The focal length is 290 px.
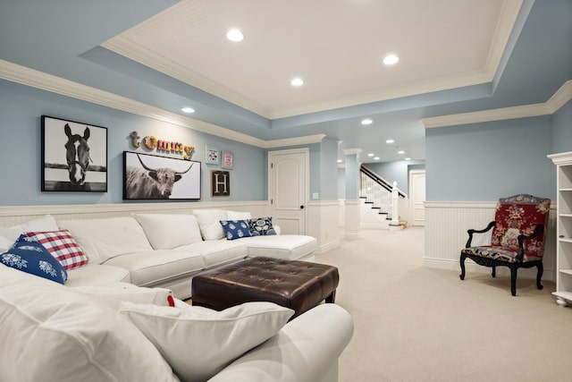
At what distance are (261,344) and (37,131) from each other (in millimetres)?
3199

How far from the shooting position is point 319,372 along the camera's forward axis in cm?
93

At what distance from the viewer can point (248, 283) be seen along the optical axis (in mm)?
2238

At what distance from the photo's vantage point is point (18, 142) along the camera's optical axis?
2.71m

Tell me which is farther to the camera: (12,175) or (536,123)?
(536,123)

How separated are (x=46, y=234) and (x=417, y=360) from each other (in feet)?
9.71

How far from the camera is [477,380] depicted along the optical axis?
1726mm

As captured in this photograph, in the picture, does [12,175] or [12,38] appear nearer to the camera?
[12,38]

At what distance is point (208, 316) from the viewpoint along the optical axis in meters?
0.85

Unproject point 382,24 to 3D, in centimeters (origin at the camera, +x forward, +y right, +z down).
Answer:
(251, 83, -144)

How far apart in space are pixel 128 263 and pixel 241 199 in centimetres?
305

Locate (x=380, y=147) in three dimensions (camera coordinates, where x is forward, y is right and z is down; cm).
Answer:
(721, 234, -109)

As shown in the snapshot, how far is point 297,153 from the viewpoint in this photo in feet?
18.9

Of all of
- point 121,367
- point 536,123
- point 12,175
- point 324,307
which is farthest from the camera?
point 536,123

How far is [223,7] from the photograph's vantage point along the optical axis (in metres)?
2.29

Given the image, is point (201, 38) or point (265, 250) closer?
point (201, 38)

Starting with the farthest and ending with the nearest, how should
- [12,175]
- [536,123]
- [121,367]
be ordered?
[536,123], [12,175], [121,367]

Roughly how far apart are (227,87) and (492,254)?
153 inches

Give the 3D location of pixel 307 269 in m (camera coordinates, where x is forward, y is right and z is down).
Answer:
(2.61, 0.19, 0.71)

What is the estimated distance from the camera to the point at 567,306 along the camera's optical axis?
2.86 m

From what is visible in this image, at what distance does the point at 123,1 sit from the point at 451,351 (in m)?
3.17

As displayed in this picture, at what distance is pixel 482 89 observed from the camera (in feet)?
11.5

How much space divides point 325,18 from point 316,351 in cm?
247
